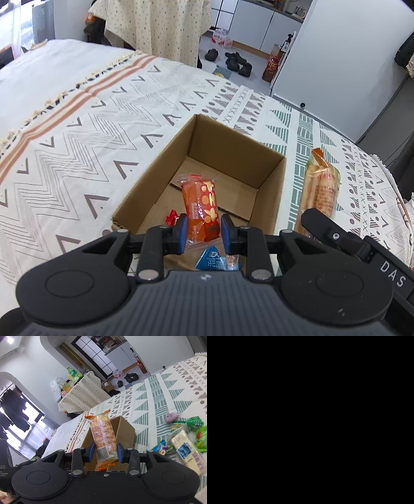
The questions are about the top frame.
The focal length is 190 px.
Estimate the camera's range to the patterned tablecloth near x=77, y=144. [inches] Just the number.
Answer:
12.6
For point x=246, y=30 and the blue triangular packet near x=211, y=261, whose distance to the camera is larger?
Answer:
point x=246, y=30
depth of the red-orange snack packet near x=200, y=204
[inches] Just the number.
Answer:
5.7
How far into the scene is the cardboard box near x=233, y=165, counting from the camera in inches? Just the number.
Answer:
12.5
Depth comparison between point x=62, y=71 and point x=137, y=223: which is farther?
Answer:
point x=62, y=71
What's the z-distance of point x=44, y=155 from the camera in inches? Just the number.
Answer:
11.2
